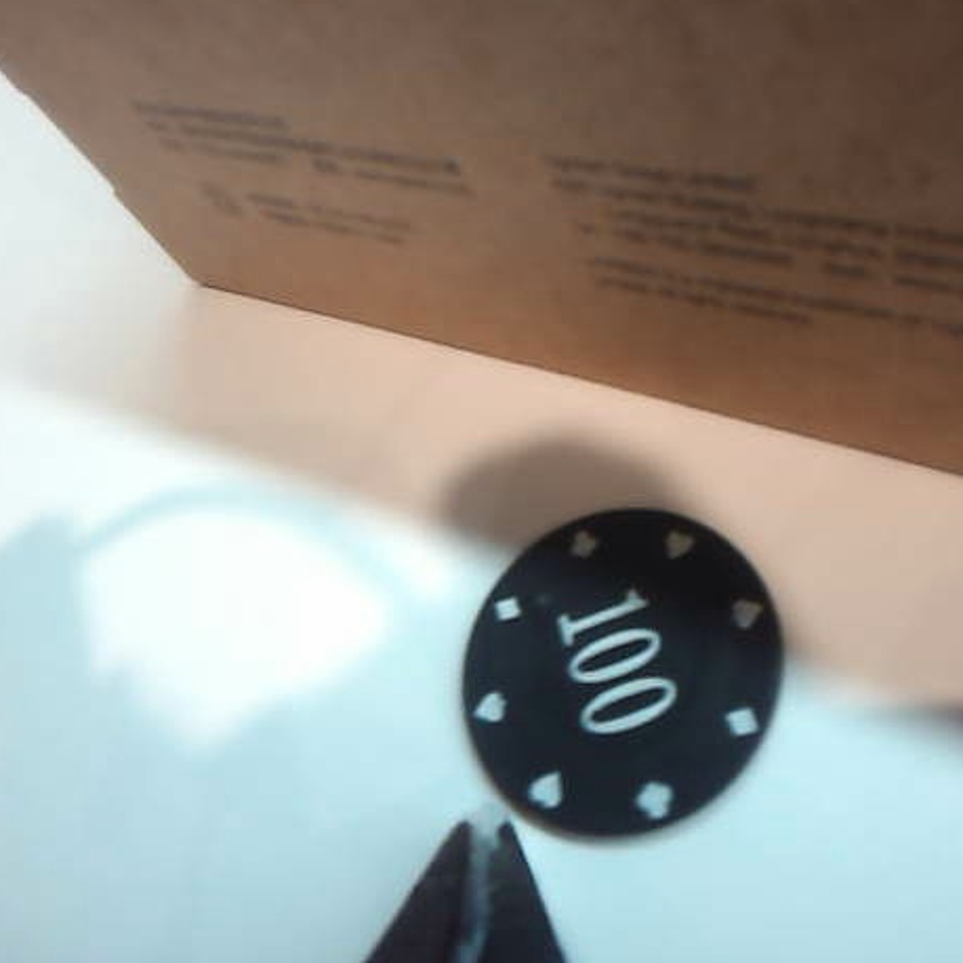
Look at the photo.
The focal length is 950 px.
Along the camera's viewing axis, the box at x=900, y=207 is 8.2 cm out.
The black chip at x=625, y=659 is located 2.5 cm from the end effector's fingertips.
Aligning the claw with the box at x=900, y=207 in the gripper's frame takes 3.7 cm right and 5.7 cm up.
